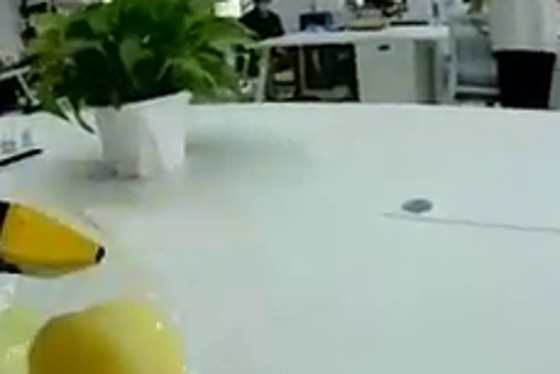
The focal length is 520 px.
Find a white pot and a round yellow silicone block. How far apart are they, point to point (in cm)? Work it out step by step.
White pot: at (145, 130), depth ≈ 79.6 cm
Round yellow silicone block: at (108, 363), depth ≈ 21.3 cm
Offset in the image plane ≈ 20.1 cm
Depth offset = 79.6 - 21.3 = 58.3 cm
Straight-line distance = √(offset in the image plane² + depth offset²) = √(20.1² + 58.3²) = 61.7 cm
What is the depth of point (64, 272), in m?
0.251
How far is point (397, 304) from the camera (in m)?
0.415
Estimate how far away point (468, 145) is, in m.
0.778
